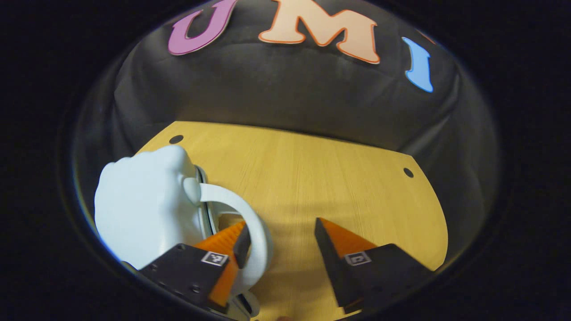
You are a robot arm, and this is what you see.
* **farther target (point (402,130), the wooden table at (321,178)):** point (402,130)
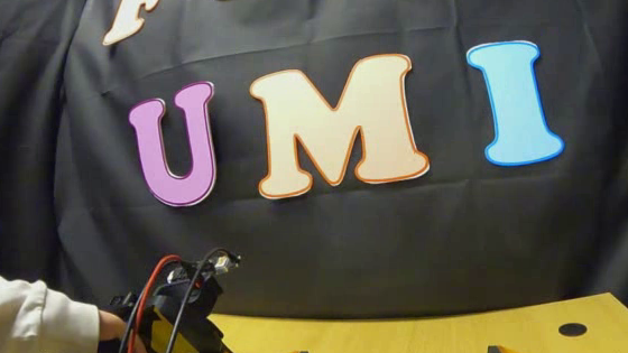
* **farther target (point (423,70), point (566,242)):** point (423,70)
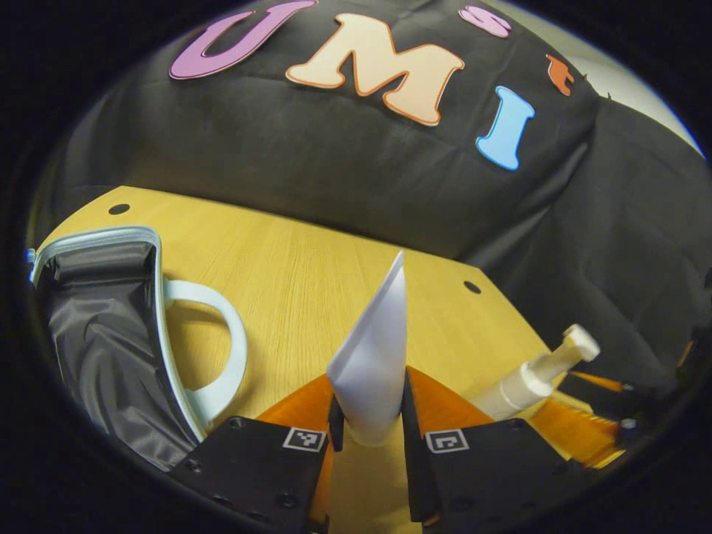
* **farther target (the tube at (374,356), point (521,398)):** point (521,398)
